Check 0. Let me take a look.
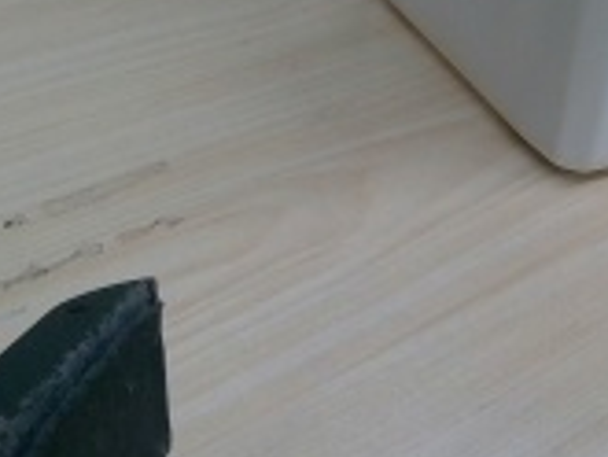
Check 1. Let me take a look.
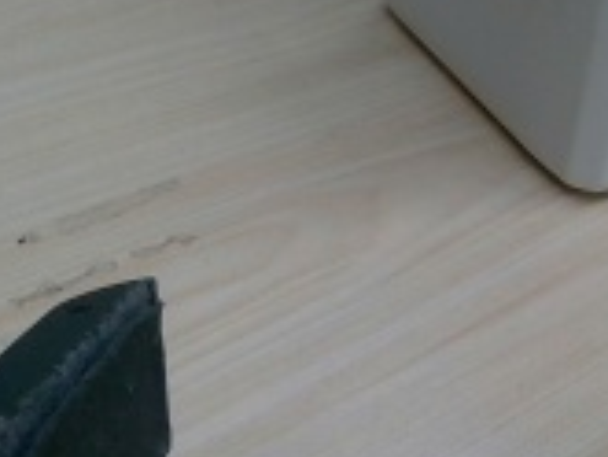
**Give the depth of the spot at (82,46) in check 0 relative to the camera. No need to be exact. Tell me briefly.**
32 cm or so.

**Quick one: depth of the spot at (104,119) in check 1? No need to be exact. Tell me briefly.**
Approximately 29 cm.

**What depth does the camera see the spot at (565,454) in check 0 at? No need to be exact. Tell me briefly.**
18 cm, roughly.

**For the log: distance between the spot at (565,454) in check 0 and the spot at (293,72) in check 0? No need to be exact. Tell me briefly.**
Looks like 18 cm.

